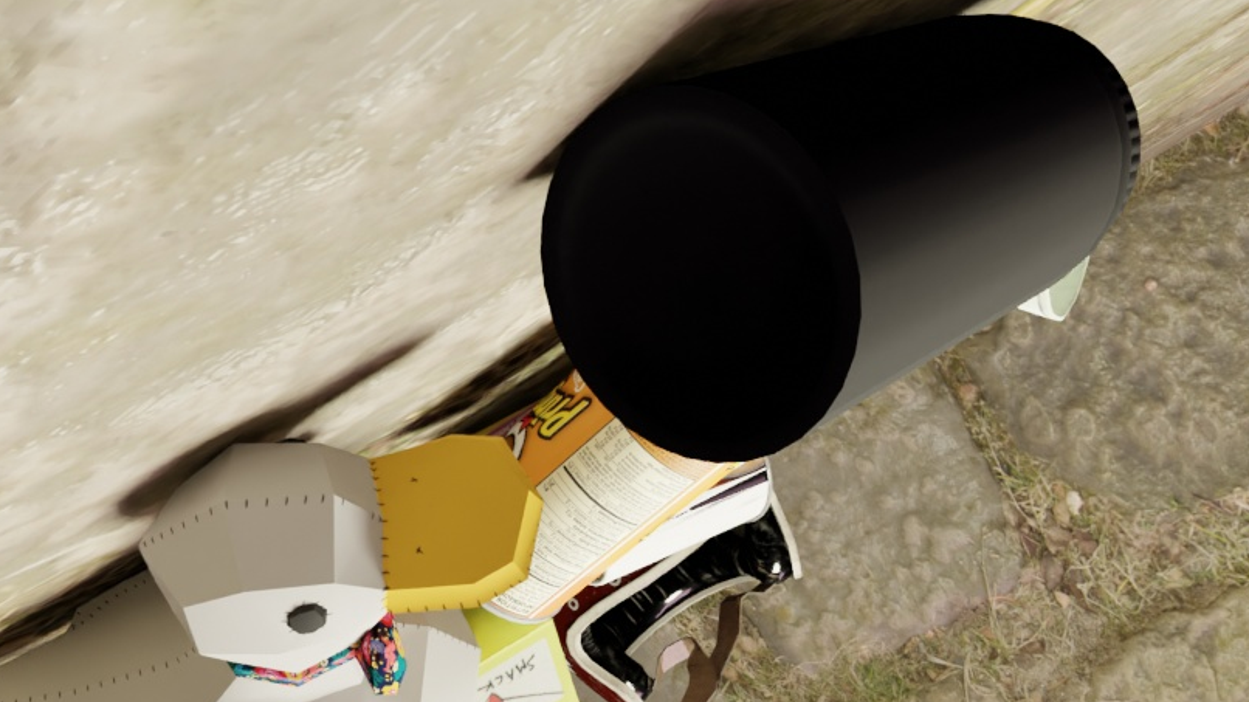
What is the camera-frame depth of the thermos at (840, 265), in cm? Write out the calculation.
Edges: (546, 299), (1139, 159)
Real size across the line of sight: about 16.5 cm
Size in the image = sqrt((1139 - 546)^2 + (299 - 159)^2) = 609 px
Focal length: about 1420 px
Depth = focal length * real size / size in the image = 1420 * 16.5 / 609 = 38.5 cm
